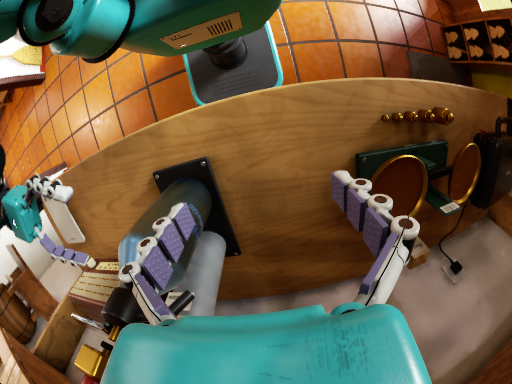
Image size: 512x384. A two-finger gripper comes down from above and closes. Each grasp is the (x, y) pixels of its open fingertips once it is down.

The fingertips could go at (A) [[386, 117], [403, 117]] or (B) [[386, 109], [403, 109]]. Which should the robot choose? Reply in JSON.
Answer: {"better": "A", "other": "slips"}

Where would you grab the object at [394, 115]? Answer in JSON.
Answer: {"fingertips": [[389, 105], [397, 129]]}

